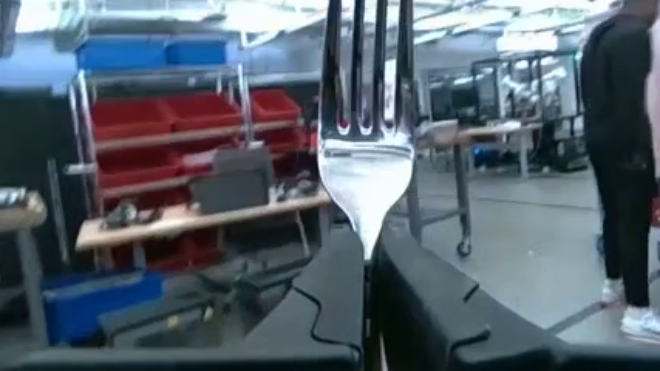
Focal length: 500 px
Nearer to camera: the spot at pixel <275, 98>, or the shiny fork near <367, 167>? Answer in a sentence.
Comparing how far the spot at pixel <275, 98> and the shiny fork near <367, 167> are from the camera, the nearer is the shiny fork near <367, 167>.

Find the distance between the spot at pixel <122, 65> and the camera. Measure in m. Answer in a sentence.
In camera coordinates, the spot at pixel <122, 65> has a depth of 3.43 m.

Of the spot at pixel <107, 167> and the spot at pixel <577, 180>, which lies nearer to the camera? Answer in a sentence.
Looking at the spot at pixel <107, 167> and the spot at pixel <577, 180>, what sits nearer the lens is the spot at pixel <107, 167>.

